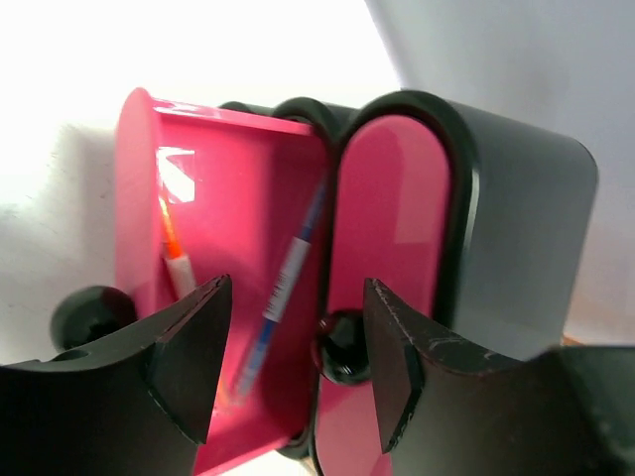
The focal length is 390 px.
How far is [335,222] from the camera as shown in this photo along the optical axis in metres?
0.178

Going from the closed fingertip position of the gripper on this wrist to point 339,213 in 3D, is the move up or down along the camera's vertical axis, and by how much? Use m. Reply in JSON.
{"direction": "up", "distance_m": 0.029}

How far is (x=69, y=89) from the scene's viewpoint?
200 mm

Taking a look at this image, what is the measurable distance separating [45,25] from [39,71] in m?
0.022

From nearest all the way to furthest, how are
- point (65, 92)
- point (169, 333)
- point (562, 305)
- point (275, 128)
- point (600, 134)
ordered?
point (169, 333), point (275, 128), point (65, 92), point (562, 305), point (600, 134)

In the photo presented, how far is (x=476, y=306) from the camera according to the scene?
15.3cm

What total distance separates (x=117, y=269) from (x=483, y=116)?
163mm

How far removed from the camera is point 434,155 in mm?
137

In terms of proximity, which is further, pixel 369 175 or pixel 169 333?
pixel 369 175

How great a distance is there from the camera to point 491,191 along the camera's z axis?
0.141 metres

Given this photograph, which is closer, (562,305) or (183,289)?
(183,289)

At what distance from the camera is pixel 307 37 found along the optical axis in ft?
0.971

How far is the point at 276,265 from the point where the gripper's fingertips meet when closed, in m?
0.070

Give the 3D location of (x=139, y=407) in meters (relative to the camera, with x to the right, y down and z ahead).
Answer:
(-0.032, 0.031, 0.072)

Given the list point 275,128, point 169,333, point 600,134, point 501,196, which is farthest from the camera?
point 600,134

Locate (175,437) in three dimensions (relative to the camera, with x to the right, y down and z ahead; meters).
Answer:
(-0.031, 0.046, 0.090)

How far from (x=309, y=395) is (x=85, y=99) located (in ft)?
0.656

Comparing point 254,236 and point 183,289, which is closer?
point 183,289

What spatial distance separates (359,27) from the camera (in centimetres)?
33.1

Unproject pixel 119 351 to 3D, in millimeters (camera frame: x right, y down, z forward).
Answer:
(-38, 22, 77)

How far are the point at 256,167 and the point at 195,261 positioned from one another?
0.055m

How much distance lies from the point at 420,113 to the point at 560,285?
15.3 cm

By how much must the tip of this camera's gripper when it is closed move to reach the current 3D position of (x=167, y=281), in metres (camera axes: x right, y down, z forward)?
(-0.057, 0.001, 0.021)

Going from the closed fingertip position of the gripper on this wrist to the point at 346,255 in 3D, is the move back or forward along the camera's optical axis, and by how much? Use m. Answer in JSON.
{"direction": "forward", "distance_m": 0.023}

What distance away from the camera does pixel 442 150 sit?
5.32 inches

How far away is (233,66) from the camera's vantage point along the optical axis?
260mm

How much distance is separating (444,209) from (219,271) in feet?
0.372
